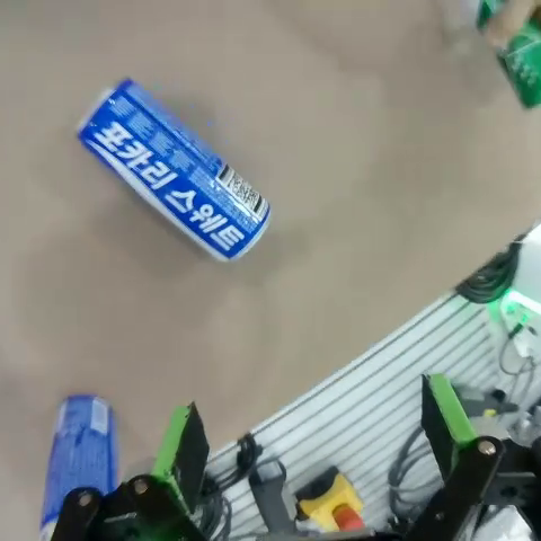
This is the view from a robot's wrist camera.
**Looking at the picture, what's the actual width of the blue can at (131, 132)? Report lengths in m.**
Around 0.051 m

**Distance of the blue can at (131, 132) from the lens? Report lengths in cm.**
Around 21.2 cm

